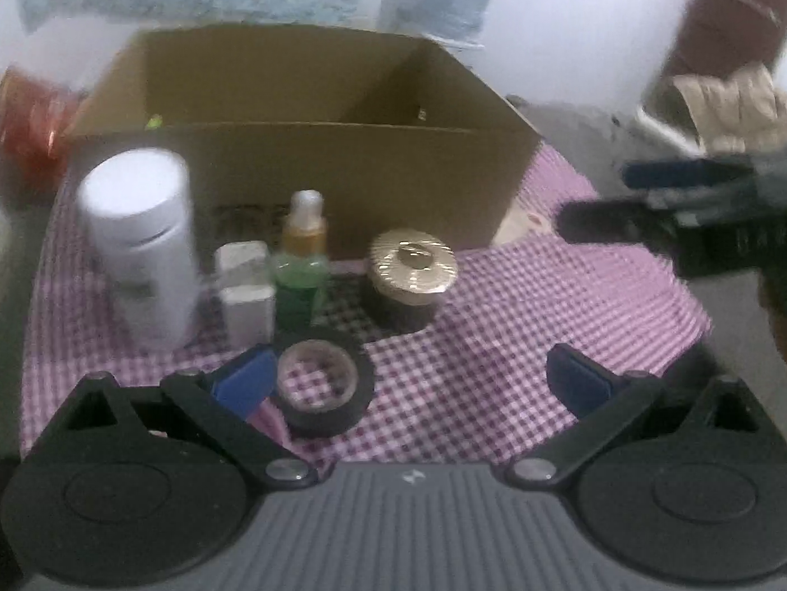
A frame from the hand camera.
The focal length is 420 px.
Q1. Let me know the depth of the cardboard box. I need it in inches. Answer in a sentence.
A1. The distance from the camera to the cardboard box is 8.4 in.

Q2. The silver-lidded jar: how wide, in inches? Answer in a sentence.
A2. The real-world width of the silver-lidded jar is close to 2.0 in.

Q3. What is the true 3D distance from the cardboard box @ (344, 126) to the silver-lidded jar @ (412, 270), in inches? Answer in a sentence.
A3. Between the cardboard box @ (344, 126) and the silver-lidded jar @ (412, 270), the distance is 3.7 in.

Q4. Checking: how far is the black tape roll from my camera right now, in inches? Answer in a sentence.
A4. The distance from the camera to the black tape roll is 8.9 in.

